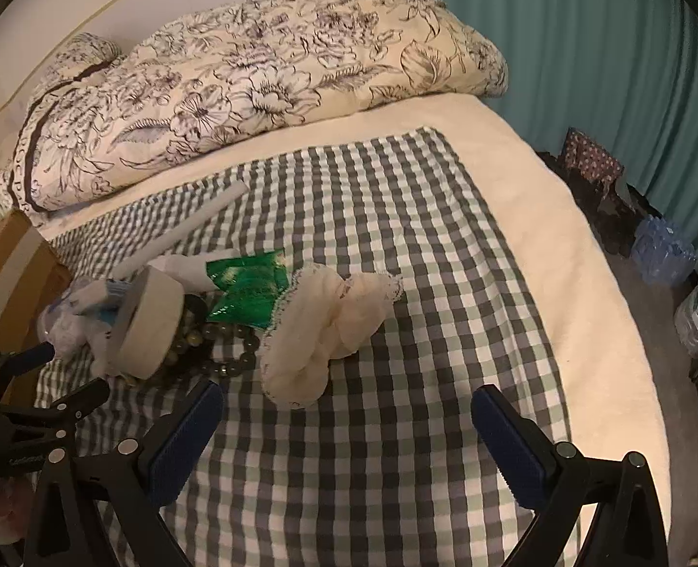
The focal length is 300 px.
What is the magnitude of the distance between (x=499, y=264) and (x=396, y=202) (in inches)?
4.42

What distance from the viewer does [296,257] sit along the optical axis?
0.25 metres

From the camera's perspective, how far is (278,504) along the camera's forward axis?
0.14 meters

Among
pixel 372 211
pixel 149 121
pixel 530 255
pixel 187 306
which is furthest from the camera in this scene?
pixel 149 121

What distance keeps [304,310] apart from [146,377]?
126 mm

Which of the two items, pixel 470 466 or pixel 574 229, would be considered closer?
pixel 470 466

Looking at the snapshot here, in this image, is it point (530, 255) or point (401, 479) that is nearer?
point (401, 479)

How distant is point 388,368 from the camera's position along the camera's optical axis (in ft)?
0.59

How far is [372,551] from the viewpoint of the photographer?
11.4cm

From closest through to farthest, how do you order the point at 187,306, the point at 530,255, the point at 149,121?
the point at 187,306, the point at 530,255, the point at 149,121

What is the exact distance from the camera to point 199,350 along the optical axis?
0.659 feet

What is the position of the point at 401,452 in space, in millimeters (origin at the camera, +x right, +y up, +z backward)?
(30, -97, -151)

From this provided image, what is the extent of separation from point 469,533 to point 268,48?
622 mm

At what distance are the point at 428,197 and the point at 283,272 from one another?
147mm

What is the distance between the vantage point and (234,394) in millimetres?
187

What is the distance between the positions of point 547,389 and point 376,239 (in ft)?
0.56

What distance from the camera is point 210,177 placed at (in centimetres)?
34.9

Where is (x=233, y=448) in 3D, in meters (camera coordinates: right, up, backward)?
(-0.075, -0.107, -0.163)

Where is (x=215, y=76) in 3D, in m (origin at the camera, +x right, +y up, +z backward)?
(-0.211, 0.332, -0.357)

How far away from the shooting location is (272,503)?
0.455 ft

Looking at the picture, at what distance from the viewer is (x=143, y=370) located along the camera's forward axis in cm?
15.9

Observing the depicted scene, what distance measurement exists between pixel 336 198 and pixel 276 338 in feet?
0.54

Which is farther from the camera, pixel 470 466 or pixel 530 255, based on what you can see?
pixel 530 255
